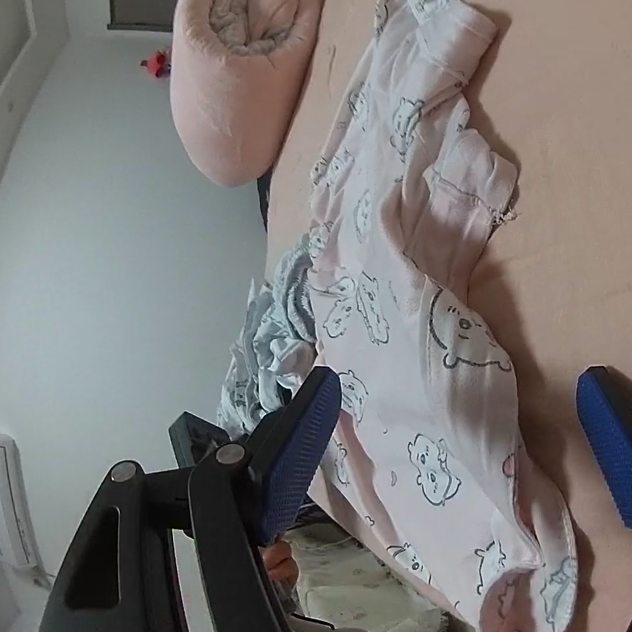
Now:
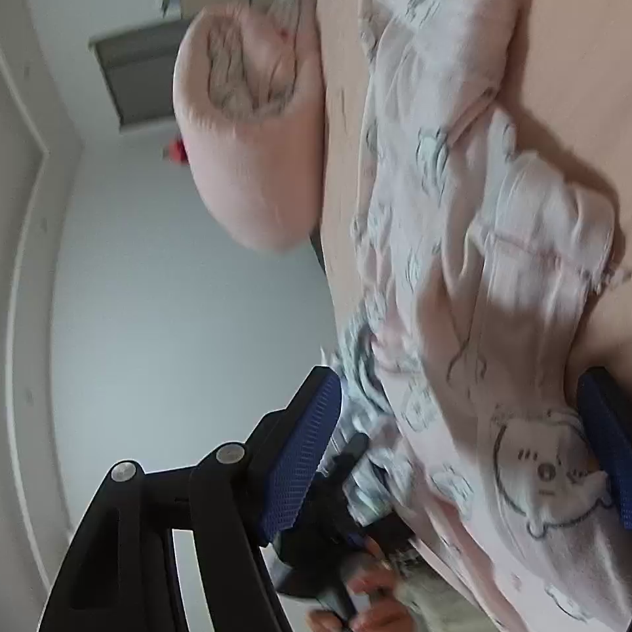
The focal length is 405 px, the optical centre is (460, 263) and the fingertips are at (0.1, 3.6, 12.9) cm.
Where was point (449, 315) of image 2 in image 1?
[400, 226]
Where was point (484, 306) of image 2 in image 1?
[423, 225]
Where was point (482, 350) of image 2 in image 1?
[415, 257]
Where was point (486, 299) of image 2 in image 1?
[426, 221]
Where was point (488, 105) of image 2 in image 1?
[456, 93]
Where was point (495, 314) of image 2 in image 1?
[430, 232]
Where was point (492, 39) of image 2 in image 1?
[473, 48]
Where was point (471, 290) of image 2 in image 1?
[416, 212]
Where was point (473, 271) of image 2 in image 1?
[421, 200]
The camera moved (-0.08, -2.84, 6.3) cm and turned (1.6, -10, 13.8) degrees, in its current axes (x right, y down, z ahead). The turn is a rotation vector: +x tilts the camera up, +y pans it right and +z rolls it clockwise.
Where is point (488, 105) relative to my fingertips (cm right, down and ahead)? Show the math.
Match in image 1: (456, 93)
Lens distortion: small
With the camera's turn undone = (456, 93) rotated by (-1.6, 10, -13.8) degrees = (487, 103)
Shift in y = 103 - 105 = -2 px, too small to triangulate
Depth ~ 12.3 cm
Right of the camera ~ 0.9 cm
Down from the camera ~ -5.1 cm
From the fingertips = (right, down, depth) - fingertips = (0.9, -5.1, 12.3) - (0.1, 3.6, 12.9) = (0.8, -8.7, -0.6) cm
Is that point where the fingertips would close? no
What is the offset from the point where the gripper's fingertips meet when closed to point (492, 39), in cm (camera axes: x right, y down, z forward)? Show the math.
Match in image 1: (473, 48)
Lens distortion: too large to triangulate
Depth ~ 11.1 cm
Right of the camera ~ 1.0 cm
Down from the camera ~ -7.0 cm
From the fingertips = (right, down, depth) - fingertips = (1.0, -7.0, 11.1) - (0.1, 3.6, 12.9) = (0.9, -10.6, -1.8) cm
Is that point where the fingertips would close? no
